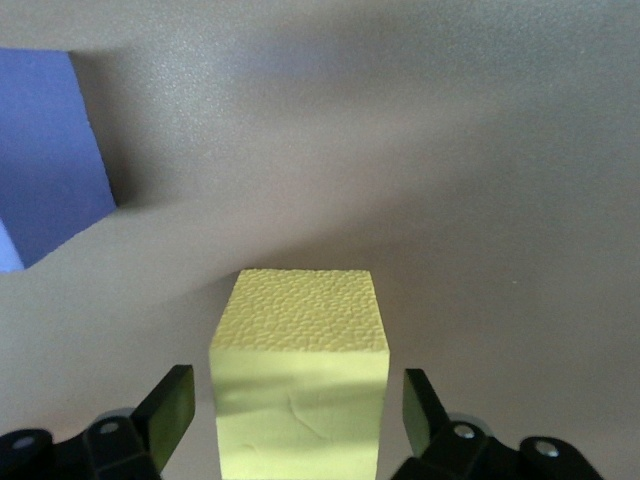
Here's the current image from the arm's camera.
### Looking at the wrist camera feed, what's the up/down separation between the yellow block at pixel (x=299, y=386) and the gripper's pointing line?
0.7 inches up

### What is the lateral distance, with direction, from the gripper tips to the yellow block at pixel (x=299, y=386)?
0.1 inches to the right

### Distance of the yellow block at pixel (x=299, y=386) from the lens?
5.2 inches

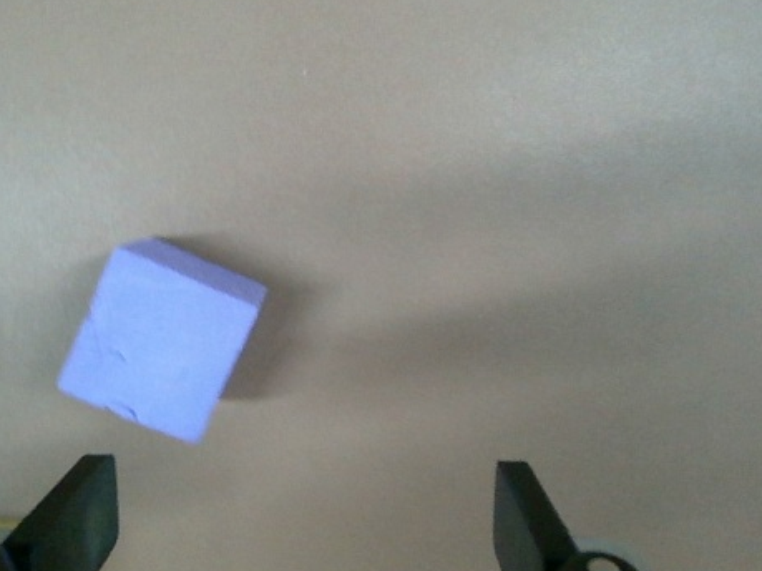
### Looking at the wrist camera feed, what's the up/down separation between the purple block at pixel (x=161, y=339) and the gripper's pointing line?
0.8 inches up

### What is the lateral distance, with direction, from the gripper tips to the purple block at pixel (x=161, y=339)?
2.4 inches to the left

### Distance of the purple block at pixel (x=161, y=339) from the lens?
9.7 inches

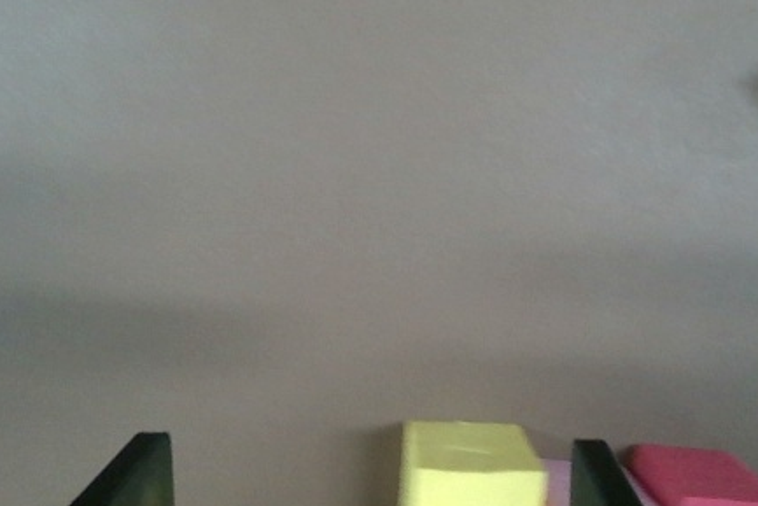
### Looking at the wrist camera feed, what's the up/down separation between the yellow block at pixel (x=466, y=498) and the gripper's pointing line?
3.4 inches down

### What is the lateral distance, with direction, from the gripper tips to the red block at pixel (x=713, y=505)?
6.3 inches to the right

### Distance of the yellow block at pixel (x=466, y=498) from the lens?
12.9 inches

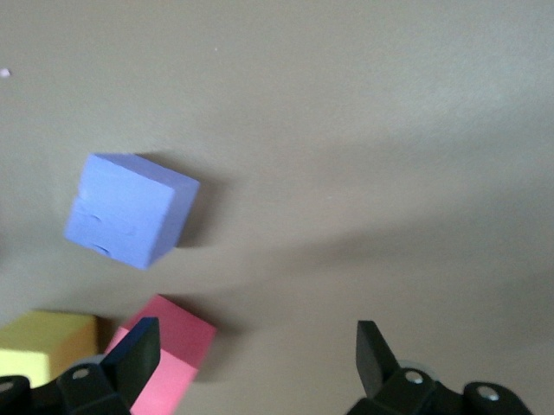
### Looking at the wrist camera feed, what's the up/down separation between the yellow block at pixel (x=43, y=341) and the gripper's pointing line?
1.7 inches down

### What is the lateral distance, with direction, from the gripper tips to the yellow block at pixel (x=43, y=341)?
6.6 inches to the left

### Distance of the purple block at pixel (x=129, y=210) from the lens?
8.5 inches

